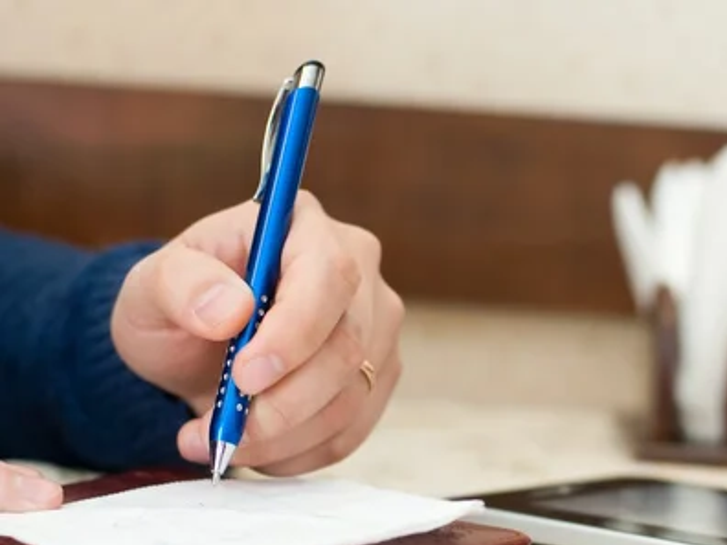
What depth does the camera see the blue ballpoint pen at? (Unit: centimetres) 79.1 cm from the camera.
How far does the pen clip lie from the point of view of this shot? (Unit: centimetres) Its depth is about 81.3 cm.
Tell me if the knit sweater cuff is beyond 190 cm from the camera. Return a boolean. false
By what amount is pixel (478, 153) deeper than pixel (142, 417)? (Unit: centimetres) Pixel (478, 153) is farther by 35.0 cm.
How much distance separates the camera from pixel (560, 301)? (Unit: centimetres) Roughly 127.2 cm.
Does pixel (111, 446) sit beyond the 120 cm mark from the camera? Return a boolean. false
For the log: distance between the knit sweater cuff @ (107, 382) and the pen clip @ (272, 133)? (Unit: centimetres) About 14.3 cm apart.
